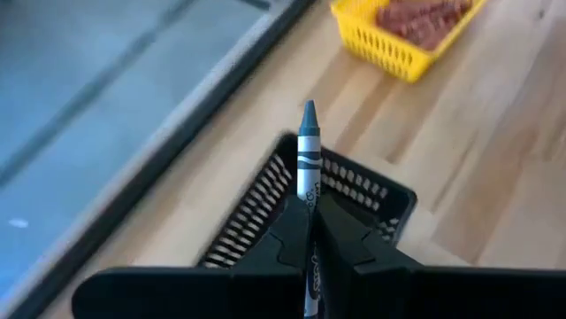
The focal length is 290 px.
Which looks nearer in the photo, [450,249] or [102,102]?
[450,249]

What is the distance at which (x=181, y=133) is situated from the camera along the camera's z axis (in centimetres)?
29.8

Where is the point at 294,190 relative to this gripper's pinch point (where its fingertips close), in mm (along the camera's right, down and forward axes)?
(-1, 8, 156)

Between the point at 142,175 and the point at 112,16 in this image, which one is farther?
the point at 112,16

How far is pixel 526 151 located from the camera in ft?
0.84

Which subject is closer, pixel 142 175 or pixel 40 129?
pixel 142 175

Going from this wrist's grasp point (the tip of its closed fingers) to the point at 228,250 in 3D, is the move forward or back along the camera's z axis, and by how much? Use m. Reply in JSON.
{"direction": "forward", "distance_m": 0.113}

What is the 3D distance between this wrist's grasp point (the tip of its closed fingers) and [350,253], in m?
0.04

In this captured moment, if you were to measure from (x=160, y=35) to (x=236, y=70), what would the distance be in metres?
1.54

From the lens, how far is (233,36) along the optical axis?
1530mm

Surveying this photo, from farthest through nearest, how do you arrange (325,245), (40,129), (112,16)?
(112,16), (40,129), (325,245)

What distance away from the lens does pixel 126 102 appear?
1425mm

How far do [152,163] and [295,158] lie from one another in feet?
0.49

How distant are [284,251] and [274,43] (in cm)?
31.9

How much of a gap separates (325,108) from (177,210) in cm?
18.1

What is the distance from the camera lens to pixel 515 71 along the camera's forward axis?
28.8 centimetres

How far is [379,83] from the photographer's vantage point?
0.30m

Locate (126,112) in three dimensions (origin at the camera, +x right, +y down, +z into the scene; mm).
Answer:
(-776, -245, 1400)

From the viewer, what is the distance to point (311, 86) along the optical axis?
1.030ft

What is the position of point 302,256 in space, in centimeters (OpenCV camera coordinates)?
(0.4, 2.1, 6.3)

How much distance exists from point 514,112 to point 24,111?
80.24 inches

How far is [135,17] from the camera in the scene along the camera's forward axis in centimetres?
168.8

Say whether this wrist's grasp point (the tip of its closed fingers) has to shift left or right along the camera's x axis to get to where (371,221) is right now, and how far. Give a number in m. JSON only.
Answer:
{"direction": "right", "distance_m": 0.064}

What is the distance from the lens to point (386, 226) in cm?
22.6

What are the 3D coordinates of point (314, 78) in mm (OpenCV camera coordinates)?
(33, -93, 318)

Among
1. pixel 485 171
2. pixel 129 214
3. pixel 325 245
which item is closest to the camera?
pixel 325 245

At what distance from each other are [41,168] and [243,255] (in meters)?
1.57
